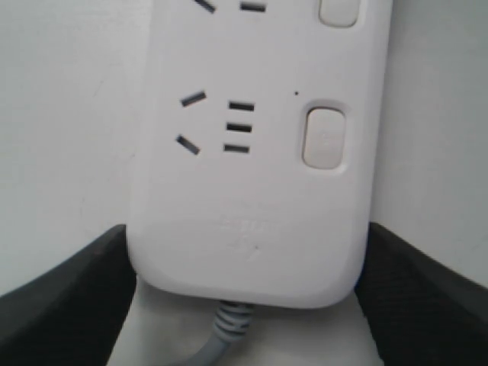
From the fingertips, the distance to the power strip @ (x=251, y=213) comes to 24 mm.
